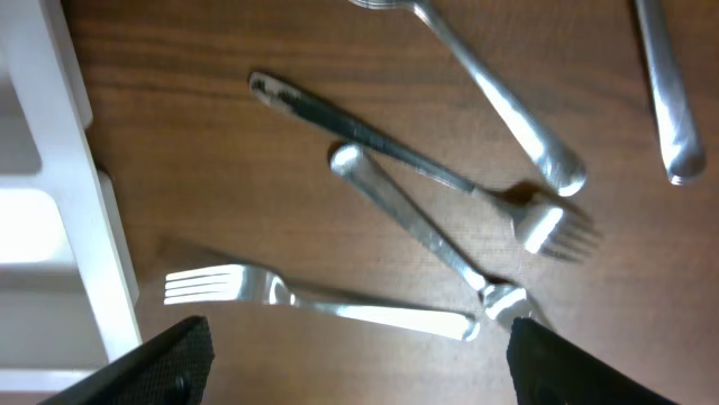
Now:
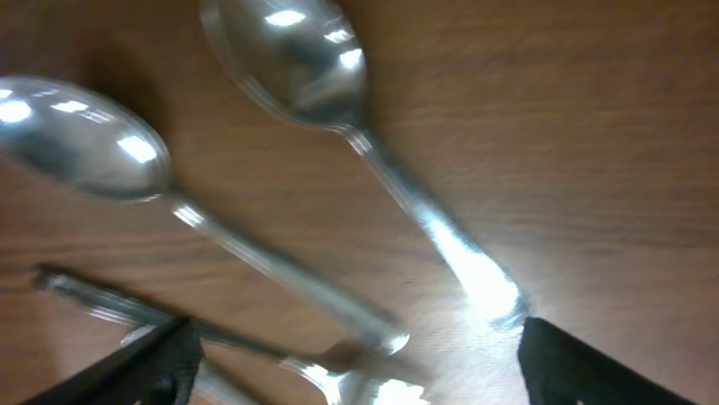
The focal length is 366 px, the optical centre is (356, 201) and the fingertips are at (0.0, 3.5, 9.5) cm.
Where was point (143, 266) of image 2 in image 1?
[363, 81]
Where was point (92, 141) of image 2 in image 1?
out of view
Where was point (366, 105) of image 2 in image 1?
out of view
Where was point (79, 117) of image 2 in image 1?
out of view
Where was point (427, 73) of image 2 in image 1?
out of view
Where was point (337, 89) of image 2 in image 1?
out of view
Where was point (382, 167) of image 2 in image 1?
out of view
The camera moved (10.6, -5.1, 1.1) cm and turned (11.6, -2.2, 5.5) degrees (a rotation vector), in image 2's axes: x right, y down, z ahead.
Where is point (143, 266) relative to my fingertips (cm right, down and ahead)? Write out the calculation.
Match in image 1: (363, 81)
Lens distortion: small
Corrected for the turn = (363, 81) rotated by (-11.6, 2.2, -5.5) degrees = (369, 158)
Disparity in x = 369 - 143 = 226 px
Pixels from centre = 369 - 356 = 13 px
Depth = (focal length · move right - pixels from centre · move ahead) / disparity = (366 · 10.6 - 13 · 1.1) / 226 = (3879.6 - 14.3) / 226 = 3865.3 / 226 = 17.1 cm
Right of the camera ≈ -10.1 cm
Down from the camera ≈ 3.1 cm
Offset = (right, down, depth) - fingertips = (-10.1, 3.1, 17.1) - (0.0, 3.5, 9.5) = (-10.1, -0.4, 7.6) cm
Between the fingers? no
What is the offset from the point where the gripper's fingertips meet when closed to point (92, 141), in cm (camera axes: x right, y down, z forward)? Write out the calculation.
Match in image 1: out of view, so can't triangulate
Depth by eye ≈ 14.7 cm
Right of the camera = (x - centre x) · depth / focal length = (92 - 356) · 14.7 / 366 = -10.6 cm
Down from the camera = (y - centre y) · depth / focal length = (141 - 201) · 14.7 / 366 = -2.4 cm
Offset = (right, down, depth) - fingertips = (-10.6, -2.4, 14.7) - (0.0, 3.5, 9.5) = (-10.6, -5.9, 5.2) cm
Between the fingers? no
